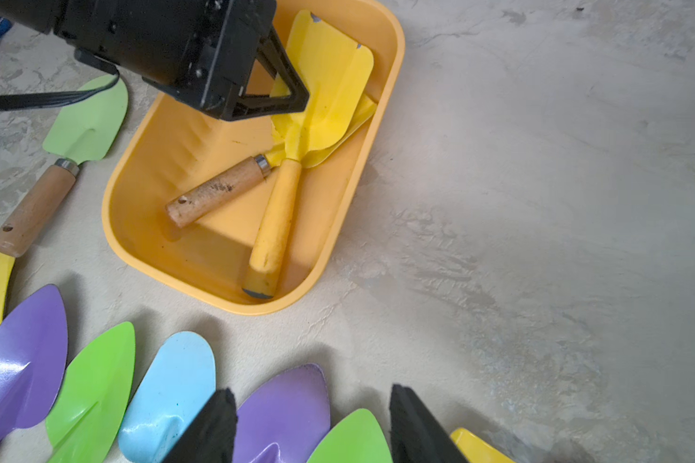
Query: After a horizontal flip of the picture, which one should I tell a viewer is the rightmost, the yellow shovel at pixel (332, 64) or the light green shovel at pixel (88, 122)?
Result: The light green shovel.
Query: With a horizontal ruler's zero at the left edge of the photo, which has the larger reading, the light green shovel at pixel (88, 122) or the yellow shovel at pixel (332, 64)?
Result: The yellow shovel.
